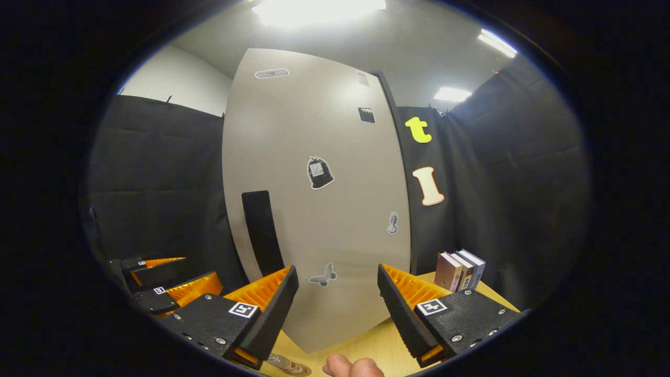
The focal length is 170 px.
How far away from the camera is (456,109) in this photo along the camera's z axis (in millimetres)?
920

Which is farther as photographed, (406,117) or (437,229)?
(406,117)

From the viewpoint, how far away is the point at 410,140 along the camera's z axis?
117.2cm

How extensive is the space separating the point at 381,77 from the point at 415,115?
112.9cm

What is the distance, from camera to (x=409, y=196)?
370mm

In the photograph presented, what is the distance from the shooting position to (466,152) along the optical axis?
0.907 metres

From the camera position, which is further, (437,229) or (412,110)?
(412,110)

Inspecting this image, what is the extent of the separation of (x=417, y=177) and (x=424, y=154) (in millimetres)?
241

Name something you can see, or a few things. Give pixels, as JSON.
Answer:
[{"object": "door", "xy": [319, 199]}, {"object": "counter", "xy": [361, 343]}, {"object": "dark handle", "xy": [261, 235]}, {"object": "bottle", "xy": [285, 364]}]

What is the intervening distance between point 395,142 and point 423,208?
812 mm

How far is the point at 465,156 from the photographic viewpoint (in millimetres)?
920

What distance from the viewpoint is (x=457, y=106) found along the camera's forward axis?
0.895 meters

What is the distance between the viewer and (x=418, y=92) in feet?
4.180

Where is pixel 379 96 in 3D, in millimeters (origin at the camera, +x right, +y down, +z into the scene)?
(113, -282, 358)

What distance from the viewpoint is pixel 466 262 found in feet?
1.311

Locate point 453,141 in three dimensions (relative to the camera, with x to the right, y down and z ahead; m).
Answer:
(0.935, -0.460, 1.040)

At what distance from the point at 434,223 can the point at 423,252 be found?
228 mm

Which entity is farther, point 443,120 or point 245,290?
point 443,120
